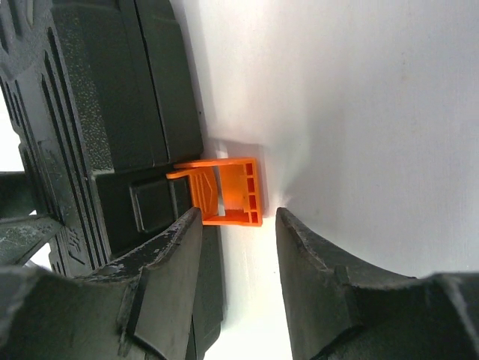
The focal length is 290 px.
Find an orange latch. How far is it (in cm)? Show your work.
Pixel: (238, 172)
Opposite edges: (213, 159), (215, 224)
Apparent span = √((215 − 213)² + (224 − 159)²) = 65 px
Physical span ≈ 3.7 cm
Distance = focal length × physical span ÷ apparent span = 290 × 3.7 ÷ 65 = 16.5 cm
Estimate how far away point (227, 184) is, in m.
0.17
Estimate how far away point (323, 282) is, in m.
0.07
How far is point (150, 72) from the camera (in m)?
0.14
